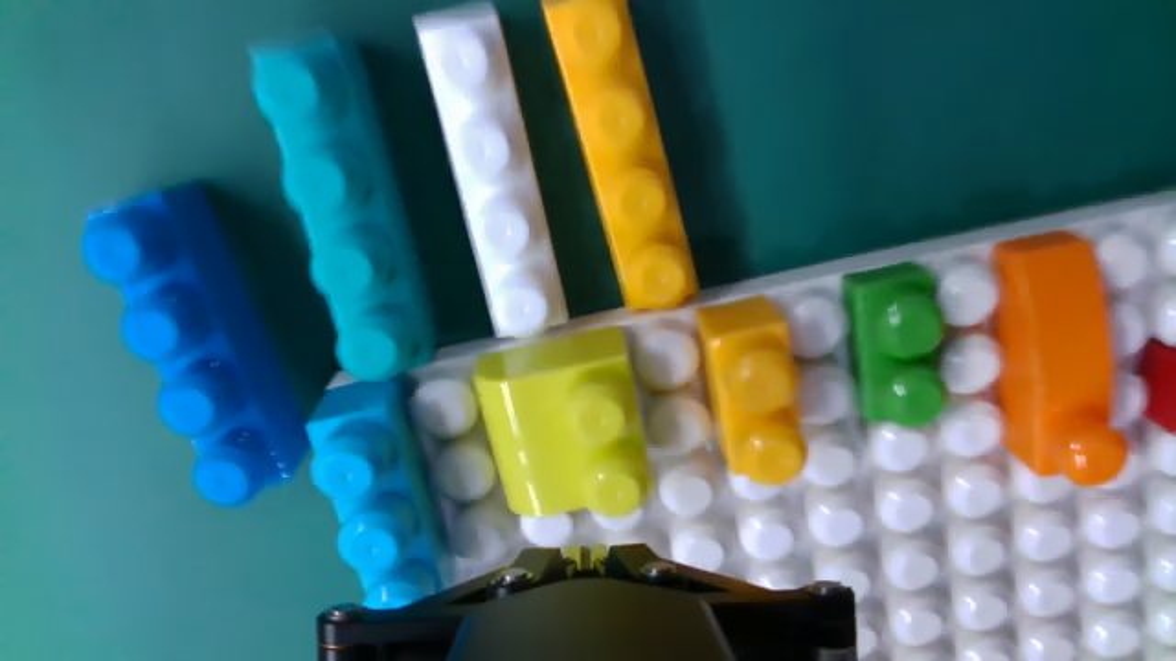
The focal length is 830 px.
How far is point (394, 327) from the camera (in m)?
0.318
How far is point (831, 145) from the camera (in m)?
0.362
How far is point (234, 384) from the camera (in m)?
0.329
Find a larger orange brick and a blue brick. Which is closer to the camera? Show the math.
Larger orange brick: at (1055, 384), depth ≈ 34.4 cm
Blue brick: at (153, 245), depth ≈ 30.6 cm
Comparison: 30.6 < 34.4
Closer to the camera: blue brick
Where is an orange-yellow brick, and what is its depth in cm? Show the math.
Location: (741, 327)
Endpoints: (735, 301), (775, 484)
Size in the image = sqrt((775 - 735)^2 + (484 - 301)^2) = 187 px
True size ≈ 7.6 cm
Depth = focal length * true size / size in the image = 830 * 7.6 / 187 = 33.7 cm
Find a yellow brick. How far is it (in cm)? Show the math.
Location: (618, 100)
Endpoints: (587, 160), (660, 140)
Size in the image = sqrt((660 - 587)^2 + (160 - 140)^2) = 76 px
True size ≈ 3.0 cm
Depth = focal length * true size / size in the image = 830 * 3.0 / 76 = 32.8 cm
